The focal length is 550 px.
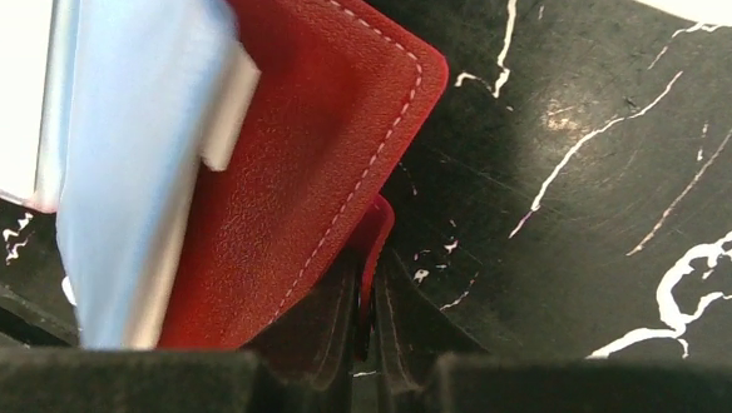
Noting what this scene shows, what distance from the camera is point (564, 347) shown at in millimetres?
158

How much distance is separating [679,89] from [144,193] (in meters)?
0.117

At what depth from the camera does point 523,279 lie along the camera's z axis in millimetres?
147

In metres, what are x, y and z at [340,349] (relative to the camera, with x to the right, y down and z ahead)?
(-0.004, 0.021, 0.081)

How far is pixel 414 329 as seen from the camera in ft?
0.289

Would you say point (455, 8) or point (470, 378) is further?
point (455, 8)

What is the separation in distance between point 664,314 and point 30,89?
6.72 inches

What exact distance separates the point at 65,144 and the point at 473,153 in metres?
0.101

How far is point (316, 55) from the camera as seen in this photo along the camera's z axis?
0.364 ft

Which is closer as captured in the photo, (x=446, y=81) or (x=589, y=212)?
(x=446, y=81)

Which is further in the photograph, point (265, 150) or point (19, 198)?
point (19, 198)

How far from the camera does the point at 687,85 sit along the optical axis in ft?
0.366

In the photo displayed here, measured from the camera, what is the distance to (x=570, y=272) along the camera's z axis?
143 mm

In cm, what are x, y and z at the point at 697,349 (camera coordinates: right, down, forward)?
(9.2, 4.0, 14.9)

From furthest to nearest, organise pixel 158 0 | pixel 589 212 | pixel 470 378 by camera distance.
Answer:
pixel 589 212
pixel 158 0
pixel 470 378

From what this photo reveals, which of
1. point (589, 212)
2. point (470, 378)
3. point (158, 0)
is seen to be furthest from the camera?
point (589, 212)

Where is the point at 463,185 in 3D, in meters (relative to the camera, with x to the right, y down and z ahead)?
(0.024, -0.005, 0.135)

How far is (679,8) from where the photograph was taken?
104 millimetres

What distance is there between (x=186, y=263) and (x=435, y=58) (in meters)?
0.080

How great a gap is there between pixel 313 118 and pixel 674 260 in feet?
0.316

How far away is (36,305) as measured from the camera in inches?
7.61

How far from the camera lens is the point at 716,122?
115mm

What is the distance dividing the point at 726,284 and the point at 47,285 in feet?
0.677
